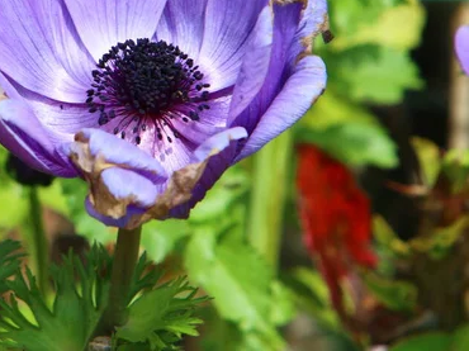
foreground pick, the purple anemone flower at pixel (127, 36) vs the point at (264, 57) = point at (264, 57)
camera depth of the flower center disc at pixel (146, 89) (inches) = 12.3
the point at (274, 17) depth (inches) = 10.7
